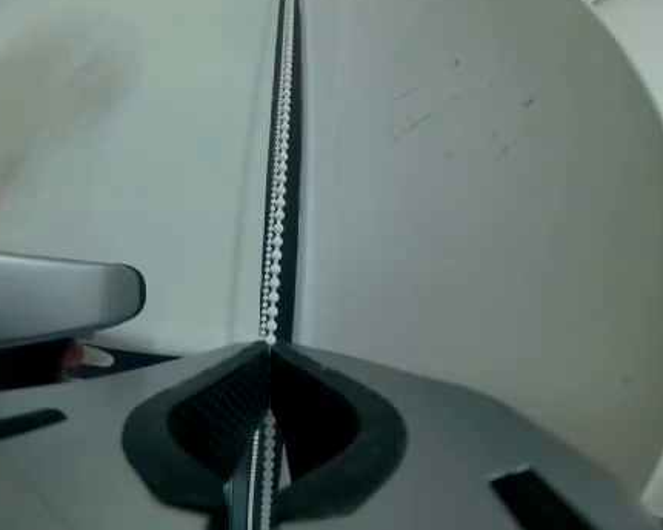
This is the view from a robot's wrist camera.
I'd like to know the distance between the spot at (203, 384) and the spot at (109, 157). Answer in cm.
The distance is about 21 centimetres.

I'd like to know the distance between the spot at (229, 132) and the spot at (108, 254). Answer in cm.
The distance is about 16 centimetres.

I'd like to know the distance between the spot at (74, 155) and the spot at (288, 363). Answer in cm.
The distance is about 25 centimetres.

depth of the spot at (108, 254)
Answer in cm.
The spot at (108, 254) sits about 14 centimetres away.

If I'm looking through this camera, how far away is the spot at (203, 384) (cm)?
6 centimetres or so.

